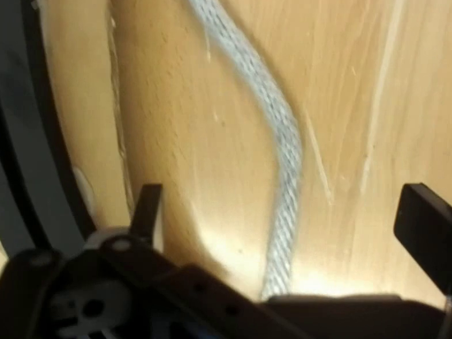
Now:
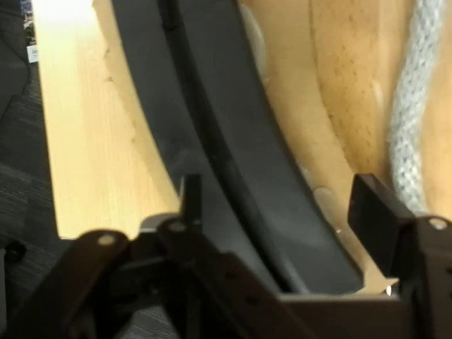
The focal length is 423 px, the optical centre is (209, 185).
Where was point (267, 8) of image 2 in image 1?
[95, 170]
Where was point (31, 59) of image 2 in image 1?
out of view
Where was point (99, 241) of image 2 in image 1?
on the gripper
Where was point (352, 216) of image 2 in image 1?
on the gripper
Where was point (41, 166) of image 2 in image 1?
out of view
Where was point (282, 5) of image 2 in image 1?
[105, 169]
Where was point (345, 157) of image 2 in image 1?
hidden
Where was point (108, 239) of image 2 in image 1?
on the gripper
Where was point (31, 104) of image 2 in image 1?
out of view
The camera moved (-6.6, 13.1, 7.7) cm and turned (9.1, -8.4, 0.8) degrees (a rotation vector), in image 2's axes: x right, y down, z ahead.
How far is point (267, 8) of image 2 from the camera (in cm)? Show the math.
Match in image 1: (95, 170)
Lens distortion: small
Corrected for the turn = (95, 170) rotated by (-9.1, 8.4, -0.8) degrees = (159, 238)
Shift in y = 238 − 8 = 230 px
Pixels from centre = 238 − 185 = 53 px
Depth = (focal length × move down − pixels from centre × move ahead) / shift = (423 × 13.1 − 53 × 7.7) / 230 = (5541.3 − 408.1) / 230 = 5133.2 / 230 = 22.3 cm
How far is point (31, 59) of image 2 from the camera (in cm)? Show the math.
Match in image 1: out of view, so can't triangulate
Estimated depth ≈ 137.1 cm
